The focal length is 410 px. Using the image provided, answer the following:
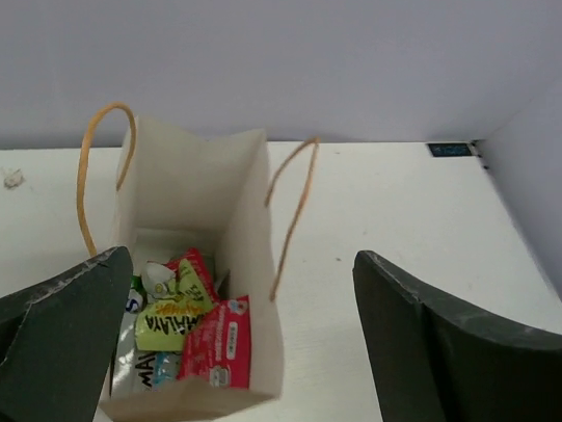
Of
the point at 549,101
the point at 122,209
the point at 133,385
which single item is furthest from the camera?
the point at 549,101

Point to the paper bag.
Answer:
[251, 219]

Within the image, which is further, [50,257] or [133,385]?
[50,257]

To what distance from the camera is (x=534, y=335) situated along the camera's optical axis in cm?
7.6

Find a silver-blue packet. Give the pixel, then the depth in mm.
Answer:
(143,368), 392 mm

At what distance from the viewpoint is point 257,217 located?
339 millimetres

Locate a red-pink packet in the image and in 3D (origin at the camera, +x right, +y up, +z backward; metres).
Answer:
(217, 341), at (-0.056, -0.116, -0.359)

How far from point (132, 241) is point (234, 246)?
0.412 ft

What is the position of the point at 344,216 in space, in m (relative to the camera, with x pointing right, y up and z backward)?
(0.102, -0.009, -0.667)

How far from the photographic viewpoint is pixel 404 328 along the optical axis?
0.330 ft

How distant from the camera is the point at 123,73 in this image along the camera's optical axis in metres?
0.491

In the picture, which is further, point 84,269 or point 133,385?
point 133,385

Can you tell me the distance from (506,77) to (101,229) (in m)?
0.688

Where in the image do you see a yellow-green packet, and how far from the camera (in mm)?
[174, 319], 406 mm

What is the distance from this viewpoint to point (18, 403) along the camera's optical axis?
0.257 ft

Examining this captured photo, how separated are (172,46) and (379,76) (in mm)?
310

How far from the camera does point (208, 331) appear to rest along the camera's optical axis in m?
0.377

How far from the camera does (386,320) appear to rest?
0.115 meters

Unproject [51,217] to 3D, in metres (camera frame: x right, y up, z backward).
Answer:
(-0.301, -0.009, -0.514)

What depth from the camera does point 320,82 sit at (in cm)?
59.8

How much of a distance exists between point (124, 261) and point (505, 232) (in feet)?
2.559
